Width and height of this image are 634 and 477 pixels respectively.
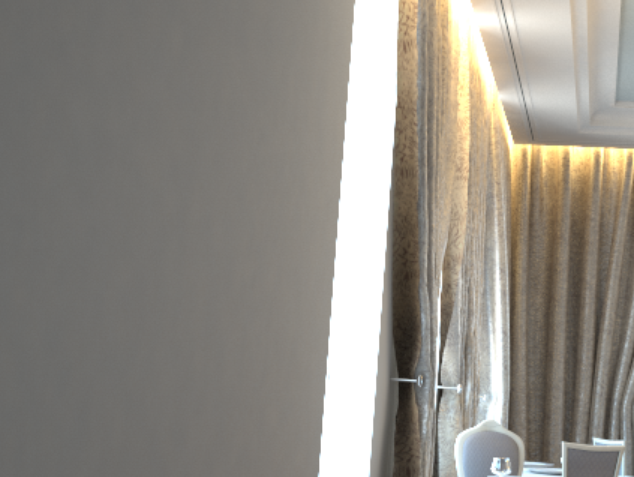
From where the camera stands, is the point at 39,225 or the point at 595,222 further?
the point at 595,222

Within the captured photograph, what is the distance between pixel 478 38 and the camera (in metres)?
10.8

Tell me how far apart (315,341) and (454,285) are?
4270 mm

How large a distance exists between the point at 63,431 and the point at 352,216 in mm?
4490

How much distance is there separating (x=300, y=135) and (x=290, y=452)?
4.20 ft

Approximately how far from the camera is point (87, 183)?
3.19 m

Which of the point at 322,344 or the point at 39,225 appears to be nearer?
the point at 39,225

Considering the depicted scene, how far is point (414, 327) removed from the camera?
7.75 m

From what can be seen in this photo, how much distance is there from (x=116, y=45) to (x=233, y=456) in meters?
1.75

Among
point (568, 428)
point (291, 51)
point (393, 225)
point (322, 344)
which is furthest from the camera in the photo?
point (568, 428)

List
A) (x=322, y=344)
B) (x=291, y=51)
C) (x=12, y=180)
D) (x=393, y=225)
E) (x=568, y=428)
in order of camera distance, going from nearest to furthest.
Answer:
(x=12, y=180)
(x=291, y=51)
(x=322, y=344)
(x=393, y=225)
(x=568, y=428)

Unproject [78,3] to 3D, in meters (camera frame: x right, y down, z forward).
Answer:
(-0.54, -0.54, 3.09)

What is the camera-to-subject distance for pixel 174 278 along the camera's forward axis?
3860 mm

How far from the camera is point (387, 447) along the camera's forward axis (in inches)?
311

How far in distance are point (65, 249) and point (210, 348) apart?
48.3 inches

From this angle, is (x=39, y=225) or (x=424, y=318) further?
(x=424, y=318)

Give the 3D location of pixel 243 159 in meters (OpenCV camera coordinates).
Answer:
(-0.25, -0.26, 4.51)

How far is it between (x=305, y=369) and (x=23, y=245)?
9.31 ft

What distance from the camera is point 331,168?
233 inches

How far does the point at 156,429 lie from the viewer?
3.77 meters

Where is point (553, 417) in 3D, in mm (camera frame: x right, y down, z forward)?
(2386, 1805, 13253)

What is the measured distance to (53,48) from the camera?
297 centimetres

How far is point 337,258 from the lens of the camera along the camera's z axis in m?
7.50
